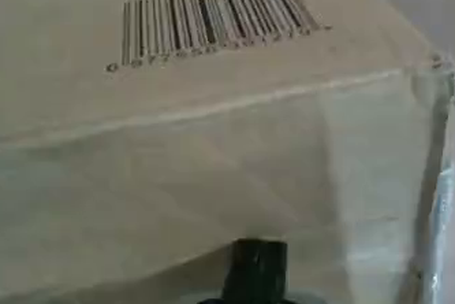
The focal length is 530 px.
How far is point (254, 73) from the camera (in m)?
0.14
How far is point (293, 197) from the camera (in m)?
0.14
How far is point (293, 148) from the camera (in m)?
0.14
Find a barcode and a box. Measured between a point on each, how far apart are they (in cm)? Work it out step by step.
Barcode: at (237, 15), depth ≈ 16.1 cm
Box: at (105, 97), depth ≈ 13.0 cm
Difference in the image plane ≈ 3.8 cm
Depth difference = 16.1 − 13.0 = 3.1 cm
Straight-line distance = √(difference in the image plane² + depth difference²) = √(3.8² + 3.1²) = 4.9 cm
